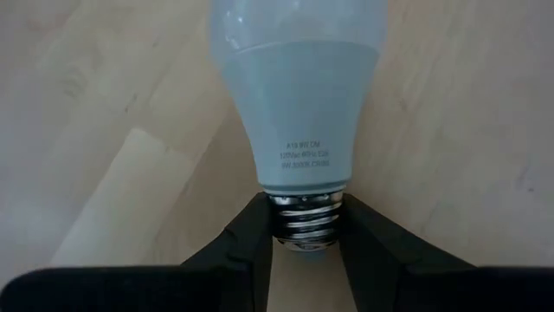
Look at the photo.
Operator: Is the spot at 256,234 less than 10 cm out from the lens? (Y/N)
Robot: Y
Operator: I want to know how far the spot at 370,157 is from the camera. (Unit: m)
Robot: 0.113 m
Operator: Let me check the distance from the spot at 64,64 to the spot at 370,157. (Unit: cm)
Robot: 16.8 cm
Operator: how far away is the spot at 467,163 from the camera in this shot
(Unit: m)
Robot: 0.106 m
